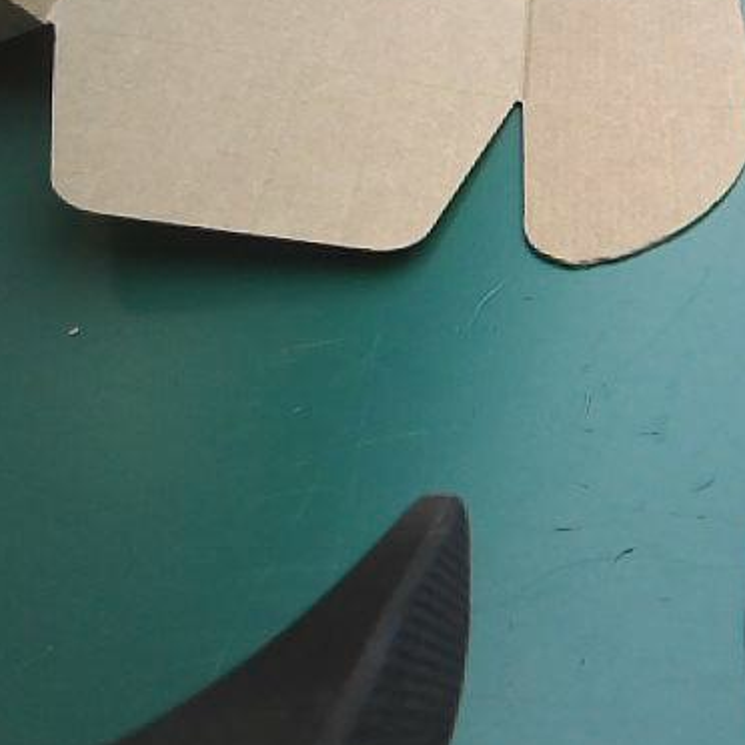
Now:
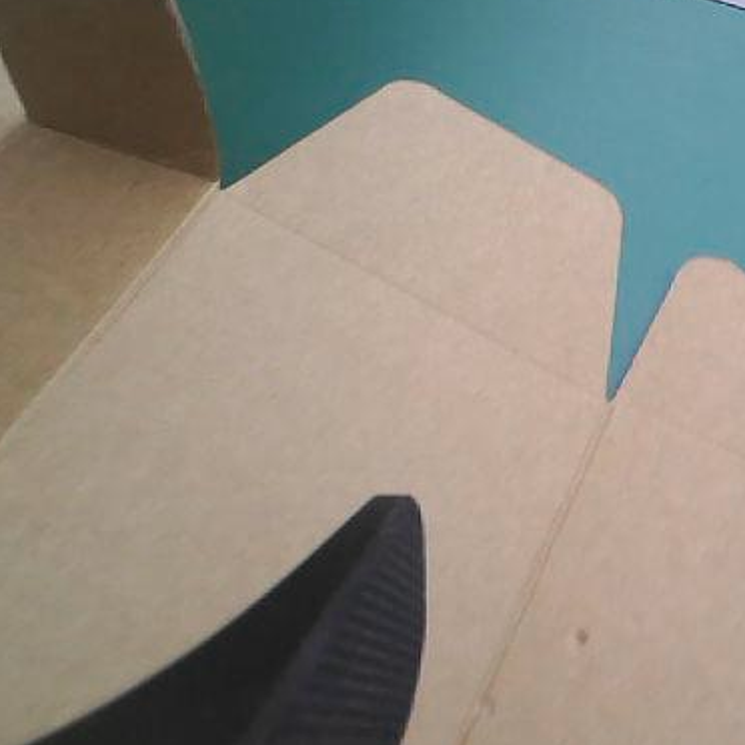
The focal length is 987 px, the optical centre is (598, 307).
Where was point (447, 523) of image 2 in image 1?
[624, 68]
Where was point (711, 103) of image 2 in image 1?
out of view
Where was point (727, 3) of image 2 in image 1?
out of view
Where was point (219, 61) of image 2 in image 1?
out of view
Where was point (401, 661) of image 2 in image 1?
on the gripper
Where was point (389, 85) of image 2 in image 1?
out of view
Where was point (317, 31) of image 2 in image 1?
out of view
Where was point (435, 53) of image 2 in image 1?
out of view
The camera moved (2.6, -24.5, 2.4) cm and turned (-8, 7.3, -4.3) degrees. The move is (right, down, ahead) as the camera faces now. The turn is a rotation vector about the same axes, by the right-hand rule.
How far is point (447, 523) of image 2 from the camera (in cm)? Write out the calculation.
Same point in image 1: (624, 68)
Lens distortion: small
Corrected for the turn = (624, 68) rotated by (8, -7.3, 4.3) degrees = (520, -87)
Disparity in y = -87 - 523 = -610 px
Pixels from centre = -87 - 307 = -394 px
Depth = (focal length · move down - pixels from centre · move ahead) / disparity = (987 · (-24.5) - (-394) · 2.4) / (-610) = (-24181.5 - (-945.6)) / (-610) = -23235.9 / (-610) = 38.1 cm
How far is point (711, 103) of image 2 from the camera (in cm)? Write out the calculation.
Same point in image 1: out of view, so can't triangulate
Depth by eye ≈ 53.6 cm
